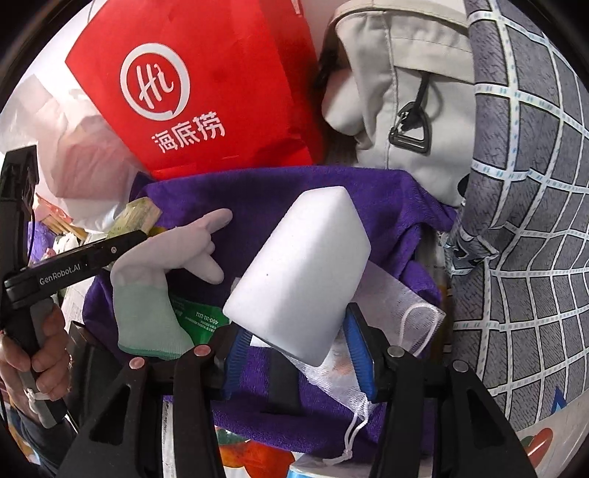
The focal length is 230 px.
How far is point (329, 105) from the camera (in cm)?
16.6
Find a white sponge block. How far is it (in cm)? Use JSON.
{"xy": [291, 298], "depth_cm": 8.9}
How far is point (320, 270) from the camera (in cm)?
10.0
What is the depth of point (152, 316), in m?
0.139
